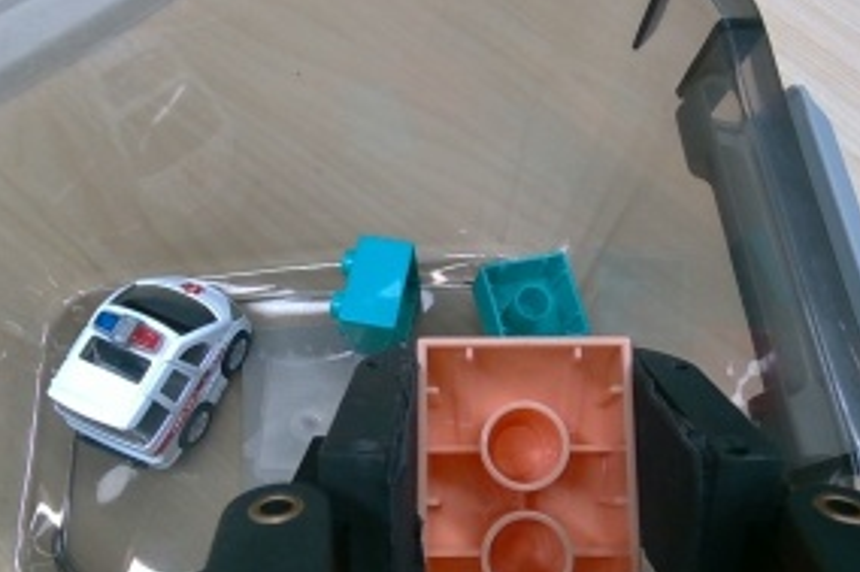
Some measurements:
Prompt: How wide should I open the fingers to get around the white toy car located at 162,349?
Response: 4.6 centimetres

